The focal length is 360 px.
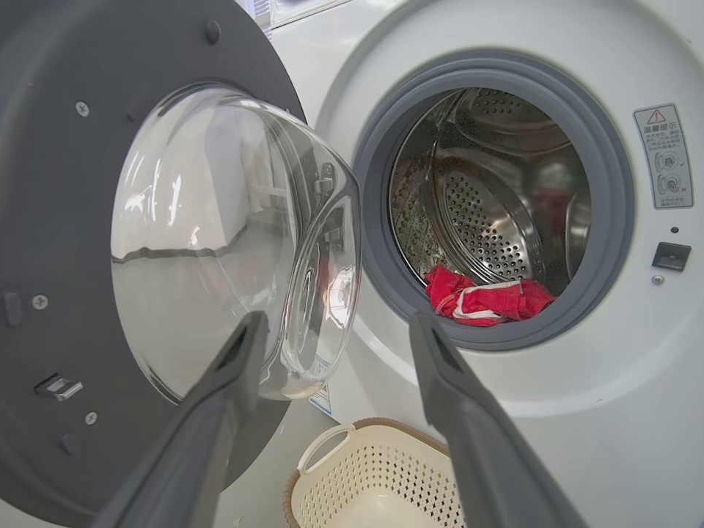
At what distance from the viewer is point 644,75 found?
292 mm

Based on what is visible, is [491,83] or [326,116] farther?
[326,116]

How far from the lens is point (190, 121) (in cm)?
25.0

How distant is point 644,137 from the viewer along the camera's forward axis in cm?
30.4

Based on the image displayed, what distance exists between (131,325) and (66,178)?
0.308 ft

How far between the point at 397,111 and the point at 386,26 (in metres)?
0.088

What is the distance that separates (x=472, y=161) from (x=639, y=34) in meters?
0.500

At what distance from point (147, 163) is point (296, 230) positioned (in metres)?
0.135

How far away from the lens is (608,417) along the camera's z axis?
1.174 feet

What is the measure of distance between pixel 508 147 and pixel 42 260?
2.459ft

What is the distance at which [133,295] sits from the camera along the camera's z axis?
0.216 m

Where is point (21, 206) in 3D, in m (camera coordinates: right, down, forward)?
(-0.157, -0.028, 0.159)

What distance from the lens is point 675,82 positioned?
0.280 metres

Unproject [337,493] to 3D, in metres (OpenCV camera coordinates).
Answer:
(-0.023, 0.369, 0.546)

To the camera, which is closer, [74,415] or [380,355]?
[74,415]

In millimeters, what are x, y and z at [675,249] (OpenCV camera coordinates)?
(264, -11, 306)

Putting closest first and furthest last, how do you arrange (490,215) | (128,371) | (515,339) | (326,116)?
(128,371) < (515,339) < (326,116) < (490,215)

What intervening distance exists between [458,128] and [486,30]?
1.430 ft

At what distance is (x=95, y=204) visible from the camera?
0.196 m

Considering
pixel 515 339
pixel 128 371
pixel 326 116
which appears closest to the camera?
pixel 128 371

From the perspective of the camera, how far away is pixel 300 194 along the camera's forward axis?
0.333 meters

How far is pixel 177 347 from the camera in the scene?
0.242 metres
